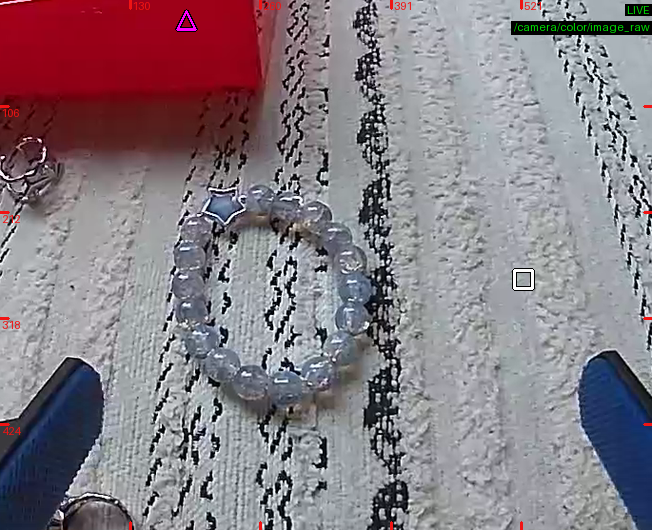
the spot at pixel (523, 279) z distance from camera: 18.1 cm
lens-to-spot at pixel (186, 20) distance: 18.8 cm
